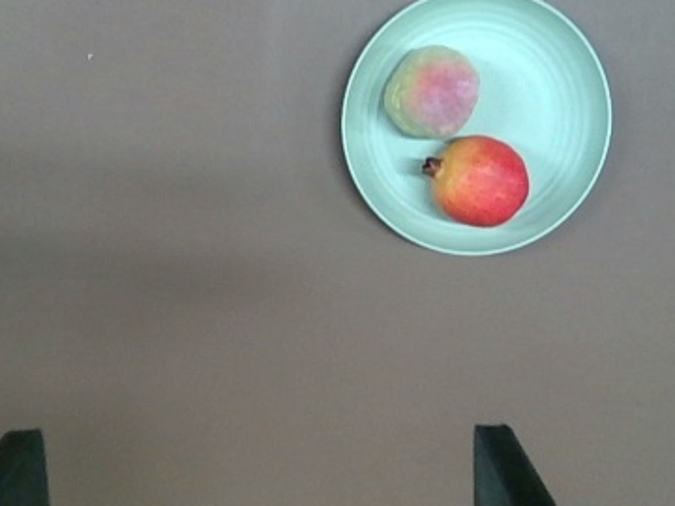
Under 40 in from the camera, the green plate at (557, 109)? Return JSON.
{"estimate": true}

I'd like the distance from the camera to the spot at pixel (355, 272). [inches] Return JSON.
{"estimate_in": 25.8}

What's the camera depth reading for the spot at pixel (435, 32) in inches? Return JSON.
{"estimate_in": 23.7}

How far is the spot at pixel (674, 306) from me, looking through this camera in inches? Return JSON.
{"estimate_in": 26.1}

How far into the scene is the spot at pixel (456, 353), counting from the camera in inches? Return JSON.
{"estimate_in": 26.5}

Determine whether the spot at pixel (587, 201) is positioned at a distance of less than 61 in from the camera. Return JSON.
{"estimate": true}

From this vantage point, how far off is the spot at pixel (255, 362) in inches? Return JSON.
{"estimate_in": 26.5}

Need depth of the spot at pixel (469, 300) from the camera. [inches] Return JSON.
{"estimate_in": 26.1}

